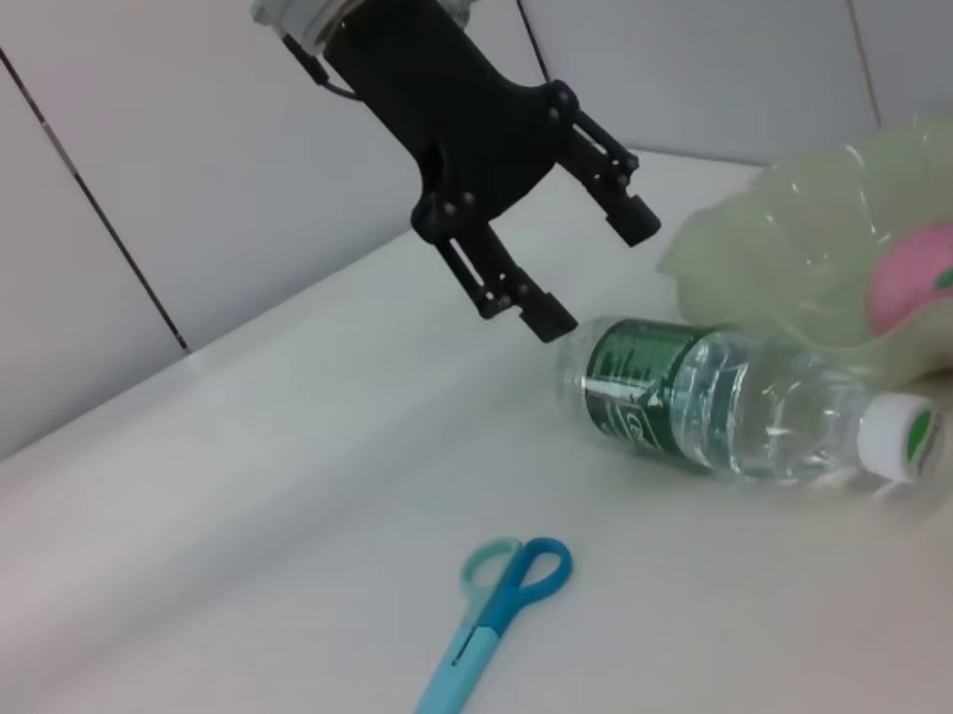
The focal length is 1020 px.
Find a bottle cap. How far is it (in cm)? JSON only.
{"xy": [901, 435], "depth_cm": 37.2}
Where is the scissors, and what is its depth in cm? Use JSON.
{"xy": [494, 604], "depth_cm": 43.1}
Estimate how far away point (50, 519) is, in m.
0.70
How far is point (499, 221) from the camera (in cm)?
86.3
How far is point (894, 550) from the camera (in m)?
0.38
